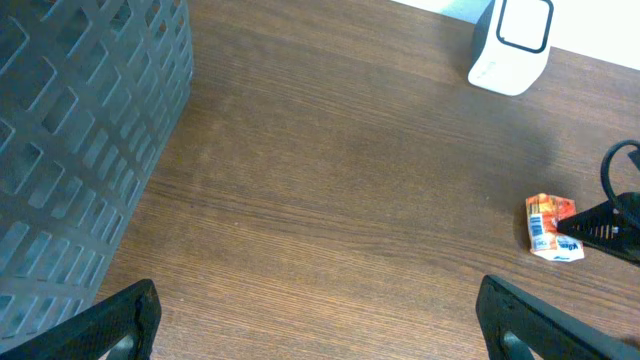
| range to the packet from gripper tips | 39 cm |
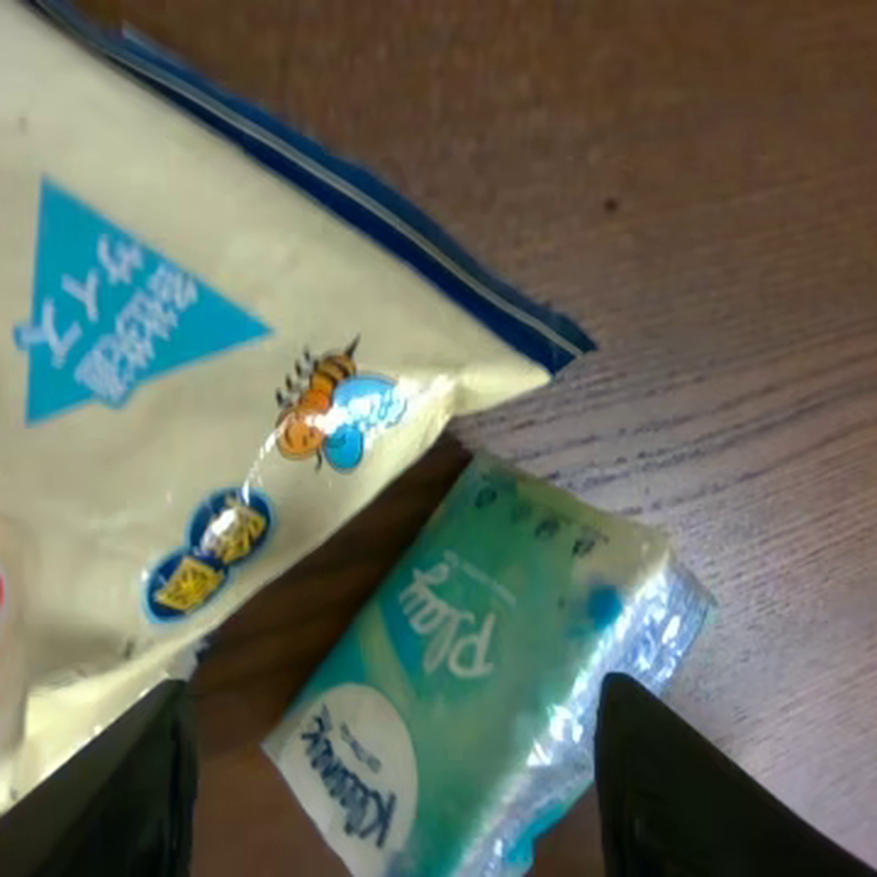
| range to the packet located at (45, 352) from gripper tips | 6 cm |
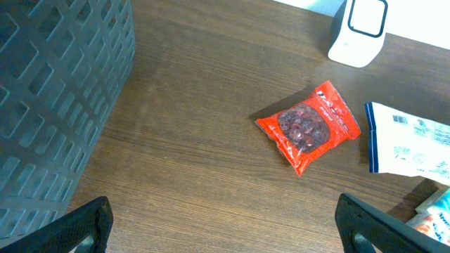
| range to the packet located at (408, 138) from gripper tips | 44 cm |
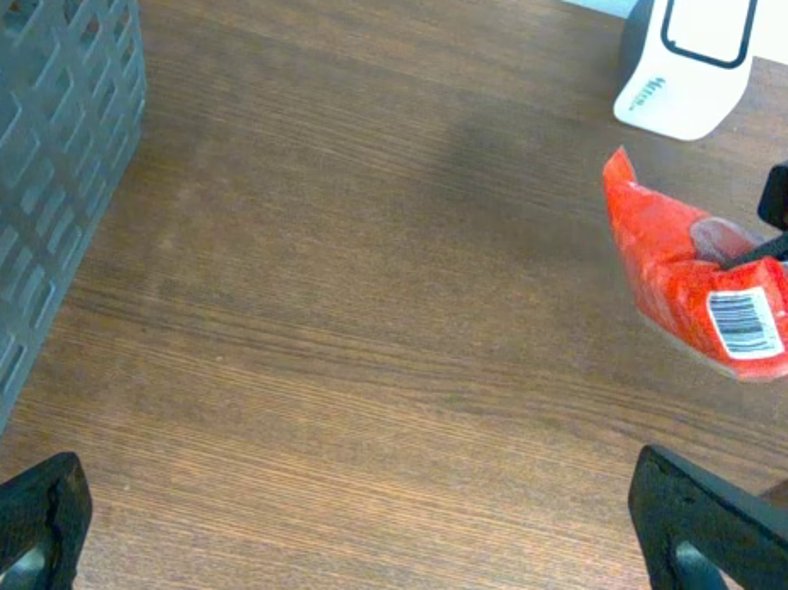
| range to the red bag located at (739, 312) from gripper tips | 24 cm |
